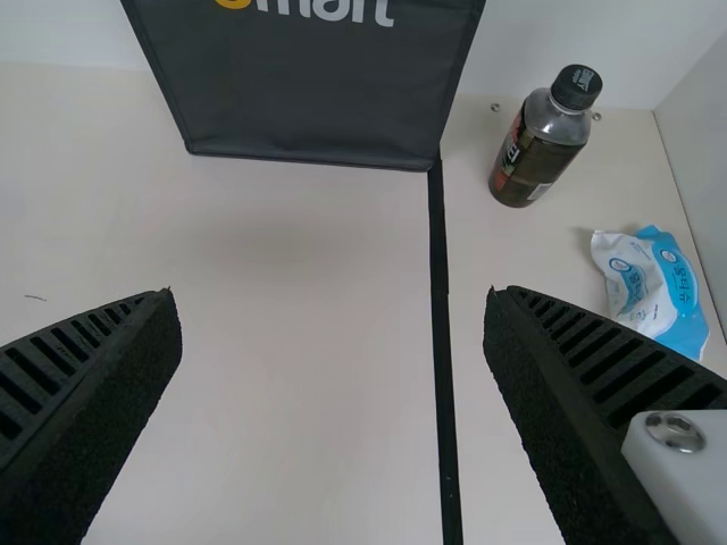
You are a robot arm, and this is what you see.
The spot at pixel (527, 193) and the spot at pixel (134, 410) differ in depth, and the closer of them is the spot at pixel (134, 410).
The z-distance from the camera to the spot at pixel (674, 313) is 0.42 meters.
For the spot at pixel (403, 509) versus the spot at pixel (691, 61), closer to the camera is the spot at pixel (403, 509).
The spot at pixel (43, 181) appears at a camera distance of 0.50 meters.
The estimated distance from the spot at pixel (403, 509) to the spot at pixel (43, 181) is 0.51 meters.
